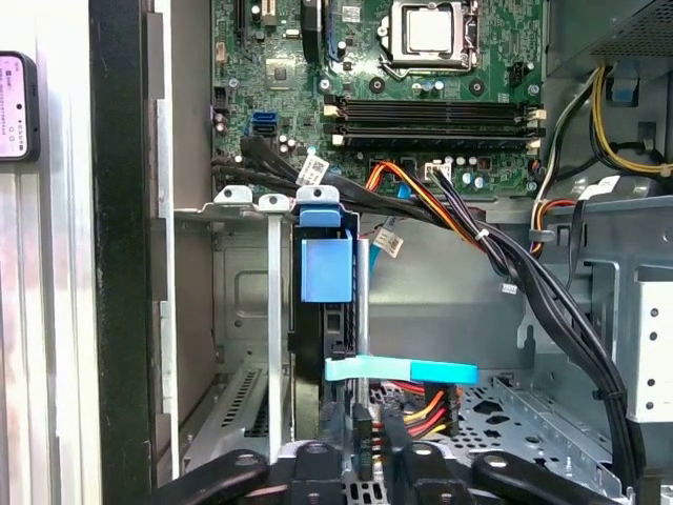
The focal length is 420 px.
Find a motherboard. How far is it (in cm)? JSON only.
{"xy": [419, 84], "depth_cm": 30.9}
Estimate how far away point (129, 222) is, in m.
0.151
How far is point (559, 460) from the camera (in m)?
0.222
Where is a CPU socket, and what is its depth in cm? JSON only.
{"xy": [426, 36], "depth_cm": 30.4}
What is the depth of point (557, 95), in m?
0.325
